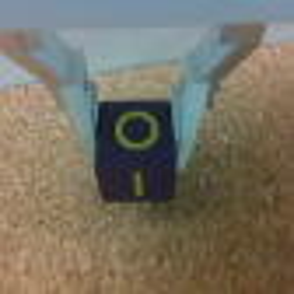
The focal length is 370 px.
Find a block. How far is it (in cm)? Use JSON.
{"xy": [134, 155], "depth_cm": 16.7}
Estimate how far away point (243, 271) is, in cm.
18.3
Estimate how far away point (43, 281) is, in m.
0.20
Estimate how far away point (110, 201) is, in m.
0.20
